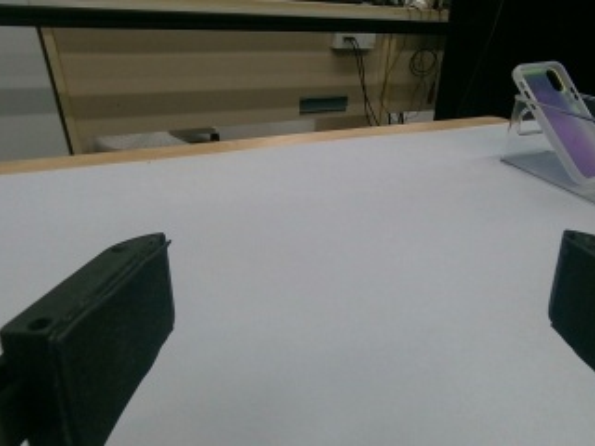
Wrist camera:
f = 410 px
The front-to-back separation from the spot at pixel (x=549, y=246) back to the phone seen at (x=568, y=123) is 84 mm.
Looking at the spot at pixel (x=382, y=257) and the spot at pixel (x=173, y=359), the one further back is the spot at pixel (x=382, y=257).
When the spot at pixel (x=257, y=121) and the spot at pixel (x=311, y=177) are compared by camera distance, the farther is the spot at pixel (x=257, y=121).
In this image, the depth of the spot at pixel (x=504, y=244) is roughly 293 mm.
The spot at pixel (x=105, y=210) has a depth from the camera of 320 mm.
